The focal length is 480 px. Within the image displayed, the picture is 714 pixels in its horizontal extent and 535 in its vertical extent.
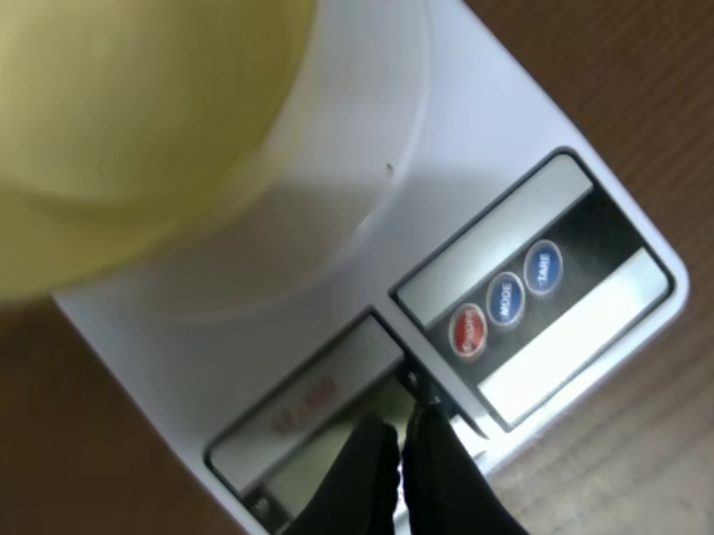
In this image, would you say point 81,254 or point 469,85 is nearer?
point 81,254

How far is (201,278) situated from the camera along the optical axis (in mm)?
132

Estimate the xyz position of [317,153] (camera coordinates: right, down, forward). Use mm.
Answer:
(-10, -29, 127)

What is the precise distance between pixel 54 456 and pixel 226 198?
0.390 ft

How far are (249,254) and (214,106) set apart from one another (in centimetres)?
3.9

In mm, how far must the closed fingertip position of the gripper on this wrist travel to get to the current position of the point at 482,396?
53

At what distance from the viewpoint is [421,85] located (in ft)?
0.420

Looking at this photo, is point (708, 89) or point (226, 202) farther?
point (708, 89)

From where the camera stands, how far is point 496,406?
14.0 cm

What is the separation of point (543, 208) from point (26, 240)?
128 mm

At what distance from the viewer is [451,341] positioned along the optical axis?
0.456 feet

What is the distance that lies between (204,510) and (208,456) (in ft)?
0.114

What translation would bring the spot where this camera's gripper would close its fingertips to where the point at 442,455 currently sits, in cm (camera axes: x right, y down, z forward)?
(0.5, -0.5, -2.2)

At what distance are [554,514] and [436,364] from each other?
6.7 centimetres

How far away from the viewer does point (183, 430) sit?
0.474ft

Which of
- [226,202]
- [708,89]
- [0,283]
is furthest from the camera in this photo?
[708,89]

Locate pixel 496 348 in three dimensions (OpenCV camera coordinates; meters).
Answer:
(0.041, 0.024, 0.138)

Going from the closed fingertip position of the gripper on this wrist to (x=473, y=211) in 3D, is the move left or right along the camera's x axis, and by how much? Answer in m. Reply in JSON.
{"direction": "right", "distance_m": 0.026}

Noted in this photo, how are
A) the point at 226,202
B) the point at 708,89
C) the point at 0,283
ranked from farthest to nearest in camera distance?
the point at 708,89, the point at 226,202, the point at 0,283

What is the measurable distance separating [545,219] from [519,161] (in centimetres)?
1.8

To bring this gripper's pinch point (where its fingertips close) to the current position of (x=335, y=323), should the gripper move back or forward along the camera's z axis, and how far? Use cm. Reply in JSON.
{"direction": "forward", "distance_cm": 4.5}

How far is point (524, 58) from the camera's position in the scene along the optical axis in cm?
15.8

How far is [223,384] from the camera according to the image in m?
0.143

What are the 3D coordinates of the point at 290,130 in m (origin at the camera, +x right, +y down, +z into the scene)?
(-0.016, -0.035, 0.125)

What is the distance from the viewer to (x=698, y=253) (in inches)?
5.82

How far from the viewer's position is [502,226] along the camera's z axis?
0.136 metres
